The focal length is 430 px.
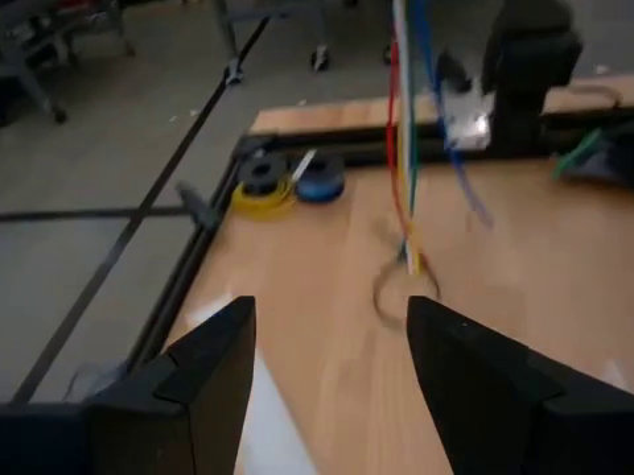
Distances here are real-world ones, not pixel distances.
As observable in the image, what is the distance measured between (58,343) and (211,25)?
3.039m

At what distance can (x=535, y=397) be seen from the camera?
6.1cm

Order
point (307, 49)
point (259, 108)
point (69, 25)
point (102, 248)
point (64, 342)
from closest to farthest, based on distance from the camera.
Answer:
point (64, 342)
point (102, 248)
point (259, 108)
point (307, 49)
point (69, 25)

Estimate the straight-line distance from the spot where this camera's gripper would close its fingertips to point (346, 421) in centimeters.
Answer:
26.3

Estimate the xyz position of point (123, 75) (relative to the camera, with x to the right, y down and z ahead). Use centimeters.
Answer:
(-146.6, -122.5, 317.0)

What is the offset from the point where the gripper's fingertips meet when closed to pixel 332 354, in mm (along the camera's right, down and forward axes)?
(8, 85, 275)

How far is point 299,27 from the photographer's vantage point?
10.016 ft

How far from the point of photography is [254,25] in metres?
3.286

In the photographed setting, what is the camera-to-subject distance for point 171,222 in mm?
1786

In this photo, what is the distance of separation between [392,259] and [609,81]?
41.9 centimetres

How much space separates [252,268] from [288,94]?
2063mm

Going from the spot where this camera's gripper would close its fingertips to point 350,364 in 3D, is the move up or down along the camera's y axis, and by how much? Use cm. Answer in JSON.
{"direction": "down", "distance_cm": 9.1}

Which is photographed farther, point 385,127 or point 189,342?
point 385,127

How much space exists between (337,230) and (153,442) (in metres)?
0.453

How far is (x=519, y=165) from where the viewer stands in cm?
51.5

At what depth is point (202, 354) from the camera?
7.3 cm

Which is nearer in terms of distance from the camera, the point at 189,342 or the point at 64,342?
the point at 189,342

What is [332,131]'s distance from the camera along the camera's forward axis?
24.25 inches

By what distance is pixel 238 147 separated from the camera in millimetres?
628

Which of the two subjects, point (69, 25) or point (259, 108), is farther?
point (69, 25)

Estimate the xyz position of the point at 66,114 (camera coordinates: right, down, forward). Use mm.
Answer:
(-1736, -857, 2880)

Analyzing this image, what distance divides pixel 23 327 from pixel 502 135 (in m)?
1.720

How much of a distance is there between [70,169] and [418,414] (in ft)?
8.234

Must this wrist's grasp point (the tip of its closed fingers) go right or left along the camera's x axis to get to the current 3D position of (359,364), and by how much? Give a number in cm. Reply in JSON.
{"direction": "right", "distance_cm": 3.2}

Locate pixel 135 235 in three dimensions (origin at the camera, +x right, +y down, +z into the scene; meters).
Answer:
(-0.765, -0.008, 1.765)

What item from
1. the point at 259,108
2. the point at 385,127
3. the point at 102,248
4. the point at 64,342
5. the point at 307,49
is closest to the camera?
the point at 385,127

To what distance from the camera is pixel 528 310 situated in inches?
14.96
